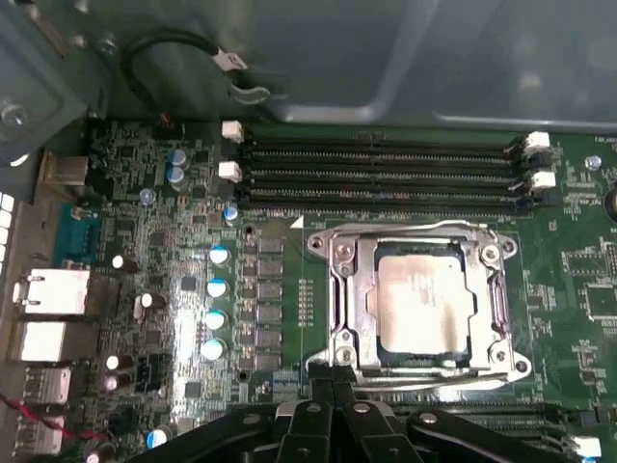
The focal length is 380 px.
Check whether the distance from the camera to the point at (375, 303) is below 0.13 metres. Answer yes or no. no
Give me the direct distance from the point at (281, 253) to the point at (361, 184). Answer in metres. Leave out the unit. 0.053
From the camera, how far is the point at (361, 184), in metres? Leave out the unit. 0.192
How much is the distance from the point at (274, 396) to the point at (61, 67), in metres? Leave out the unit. 0.151
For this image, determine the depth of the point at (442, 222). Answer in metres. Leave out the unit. 0.189
